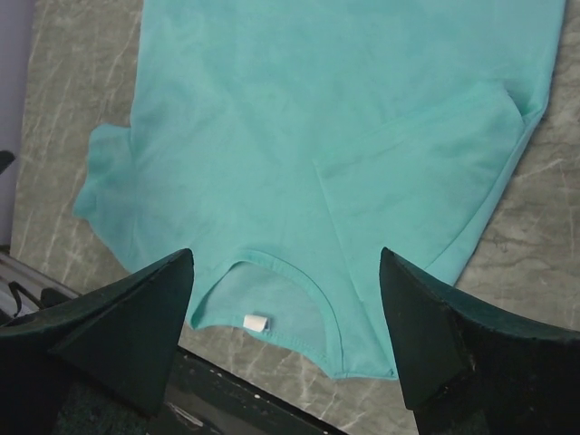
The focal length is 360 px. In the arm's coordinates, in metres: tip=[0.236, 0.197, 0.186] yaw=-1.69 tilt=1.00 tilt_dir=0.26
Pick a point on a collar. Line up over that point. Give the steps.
Collar: pixel (272, 272)
Going straight down, the gripper lands at: (397, 242)
Gap right in the image ≈ -0.126 m
Gap up in the image ≈ -0.033 m
Image right, in the arm's axes = (cos(yaw), sin(yaw)) = (cos(-1.69), sin(-1.69)) = (-0.119, -0.993)
Image up, in the arm's axes = (-sin(yaw), cos(yaw)) = (0.993, -0.119)
Move = gap right * image right + gap up * image up = -0.126 * (-0.119, -0.993) + (-0.033) * (0.993, -0.119) = (-0.018, 0.129) m
Target = tip + move = (0.236, 0.197) + (-0.018, 0.129) = (0.218, 0.326) m
Length of the move = sqrt((-0.018)^2 + 0.129^2) = 0.130 m
Lined up to begin with (within 0.02 m)? 0.130 >= 0.02, so no
